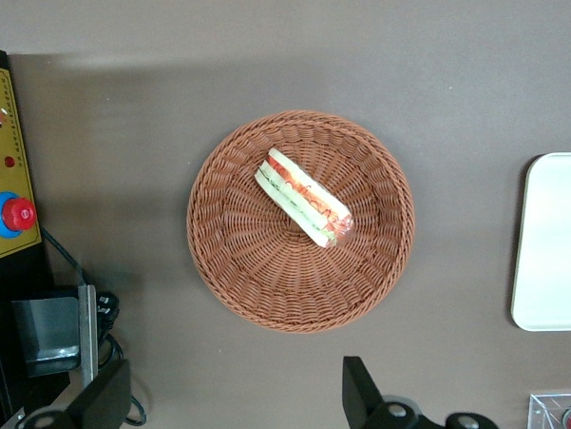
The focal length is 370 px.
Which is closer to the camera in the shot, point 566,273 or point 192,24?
point 192,24

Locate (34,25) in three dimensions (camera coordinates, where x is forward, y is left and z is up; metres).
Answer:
(0.483, 0.326, 0.246)

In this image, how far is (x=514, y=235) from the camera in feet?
1.729

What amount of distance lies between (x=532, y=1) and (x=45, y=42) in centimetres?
63.4

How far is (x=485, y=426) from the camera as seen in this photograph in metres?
0.096

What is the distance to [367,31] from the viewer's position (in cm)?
47.9

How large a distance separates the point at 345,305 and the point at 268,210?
0.169m

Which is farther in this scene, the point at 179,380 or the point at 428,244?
the point at 179,380

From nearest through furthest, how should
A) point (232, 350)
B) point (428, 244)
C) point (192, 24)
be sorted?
point (192, 24) → point (428, 244) → point (232, 350)

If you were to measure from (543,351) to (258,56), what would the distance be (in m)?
0.609

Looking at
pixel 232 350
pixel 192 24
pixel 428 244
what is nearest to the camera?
pixel 192 24

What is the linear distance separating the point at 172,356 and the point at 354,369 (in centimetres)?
50.9

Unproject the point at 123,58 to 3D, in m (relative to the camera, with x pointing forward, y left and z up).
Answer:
(0.489, 0.215, 0.207)

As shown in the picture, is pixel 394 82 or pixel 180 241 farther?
pixel 180 241

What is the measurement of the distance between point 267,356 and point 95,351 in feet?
0.801

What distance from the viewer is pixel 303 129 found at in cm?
46.4

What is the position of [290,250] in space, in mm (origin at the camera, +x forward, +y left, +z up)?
(521, -7, -51)

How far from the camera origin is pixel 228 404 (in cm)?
58.6

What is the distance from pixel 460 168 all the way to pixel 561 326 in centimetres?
29.4

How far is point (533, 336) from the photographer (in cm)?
55.6

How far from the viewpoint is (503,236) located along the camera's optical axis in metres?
0.528

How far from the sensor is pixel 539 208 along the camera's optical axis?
20.32 inches

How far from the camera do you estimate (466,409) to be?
581 mm
